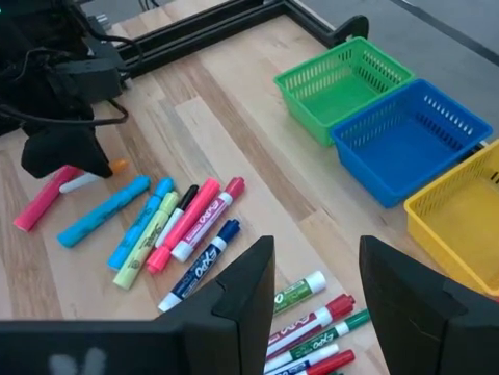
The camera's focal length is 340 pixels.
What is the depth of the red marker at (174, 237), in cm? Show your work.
True size: about 12.6 cm
Opposite edges: (149, 272), (216, 181)
Apparent size = sqrt((216 - 149)^2 + (272 - 181)^2) = 113 px
Depth = focal length * true size / apparent size = 340 * 12.6 / 113 = 37.9 cm
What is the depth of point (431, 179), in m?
0.375
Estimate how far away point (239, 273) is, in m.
0.078
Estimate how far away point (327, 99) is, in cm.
49.5
